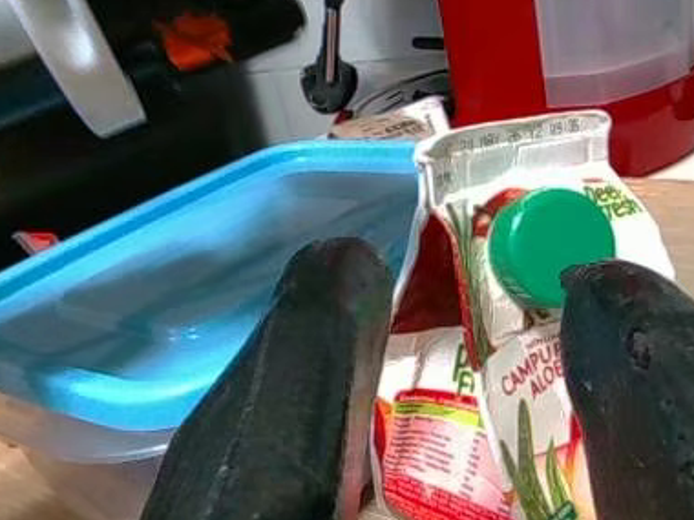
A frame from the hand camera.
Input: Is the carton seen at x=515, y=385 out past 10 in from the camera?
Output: No.
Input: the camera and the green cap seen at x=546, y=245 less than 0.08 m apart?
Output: No.
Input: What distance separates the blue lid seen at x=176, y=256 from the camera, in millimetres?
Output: 275 mm.
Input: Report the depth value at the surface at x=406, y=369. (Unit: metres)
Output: 0.203 m.
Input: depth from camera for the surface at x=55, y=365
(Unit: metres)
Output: 0.198 m.
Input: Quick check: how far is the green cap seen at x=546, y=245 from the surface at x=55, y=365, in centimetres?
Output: 12.8 cm.
